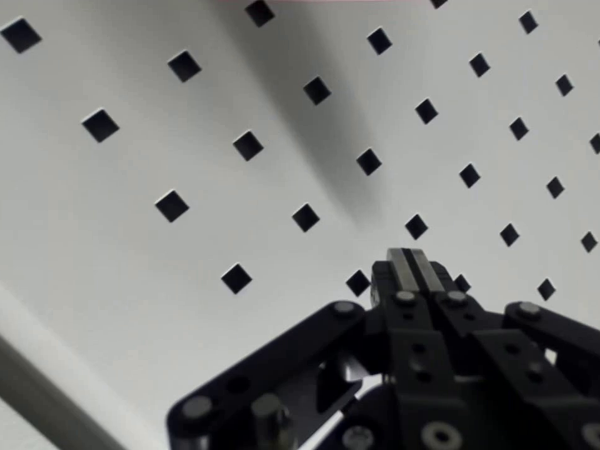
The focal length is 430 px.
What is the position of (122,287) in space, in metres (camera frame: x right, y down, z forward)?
(-0.074, 0.026, 0.182)

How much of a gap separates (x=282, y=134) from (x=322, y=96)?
0.027 meters

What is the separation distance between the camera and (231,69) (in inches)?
7.38

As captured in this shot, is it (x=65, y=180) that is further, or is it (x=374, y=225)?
(x=374, y=225)

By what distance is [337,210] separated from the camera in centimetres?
20.6

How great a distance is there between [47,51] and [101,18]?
0.024 m

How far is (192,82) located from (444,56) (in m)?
0.126

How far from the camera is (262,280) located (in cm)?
19.7

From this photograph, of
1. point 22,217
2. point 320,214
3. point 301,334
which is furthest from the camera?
point 320,214

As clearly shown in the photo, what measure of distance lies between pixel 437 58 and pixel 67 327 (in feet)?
0.688

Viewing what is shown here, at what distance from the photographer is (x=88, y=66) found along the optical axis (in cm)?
17.3

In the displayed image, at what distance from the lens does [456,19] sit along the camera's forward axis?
0.707ft

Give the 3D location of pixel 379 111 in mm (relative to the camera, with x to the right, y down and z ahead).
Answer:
(39, -56, 208)

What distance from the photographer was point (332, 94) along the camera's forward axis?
201mm

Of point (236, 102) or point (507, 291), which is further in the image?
point (507, 291)

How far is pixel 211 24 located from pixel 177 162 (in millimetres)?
61

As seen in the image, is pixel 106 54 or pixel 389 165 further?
pixel 389 165

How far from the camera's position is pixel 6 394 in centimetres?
17.3

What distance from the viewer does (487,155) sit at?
22.7 centimetres

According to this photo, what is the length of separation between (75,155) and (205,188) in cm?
5.1

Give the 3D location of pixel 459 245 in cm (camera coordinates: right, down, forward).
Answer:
(8.6, 1.1, 22.6)

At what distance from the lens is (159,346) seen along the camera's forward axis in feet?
0.615

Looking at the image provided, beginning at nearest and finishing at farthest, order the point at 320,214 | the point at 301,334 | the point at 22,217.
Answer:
the point at 301,334 → the point at 22,217 → the point at 320,214
